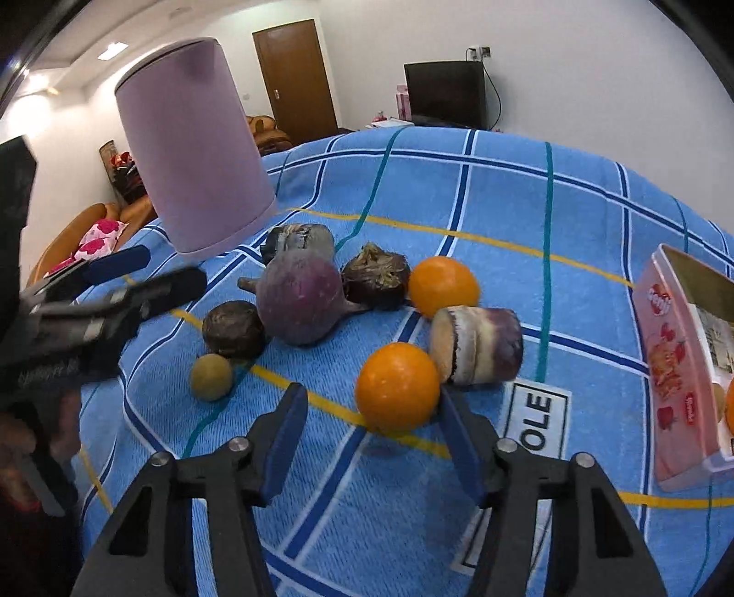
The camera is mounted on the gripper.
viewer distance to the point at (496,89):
106.2 centimeters
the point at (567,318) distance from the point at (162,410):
25.2 centimeters
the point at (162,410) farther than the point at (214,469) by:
6.9 centimeters
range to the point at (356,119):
298.0 centimeters
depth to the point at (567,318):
14.2 centimeters
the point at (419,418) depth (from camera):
10.3 centimeters
